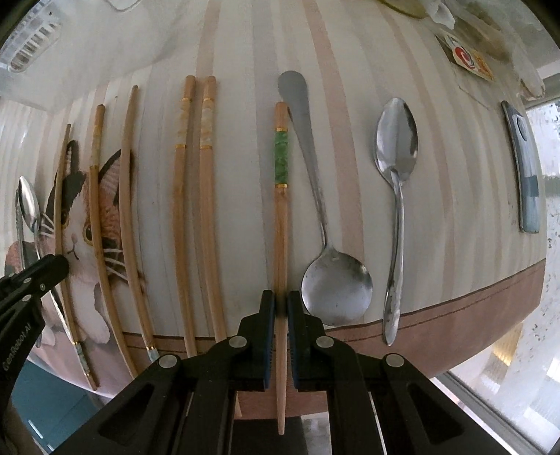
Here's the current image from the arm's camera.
* **the spot at [185, 81] distance from lens (inches):** 4.0
* **range the spot at [366, 237] to the spot at [223, 244] (inches):** 2.9
* **depth of the spot at [223, 244] (inches):** 4.3
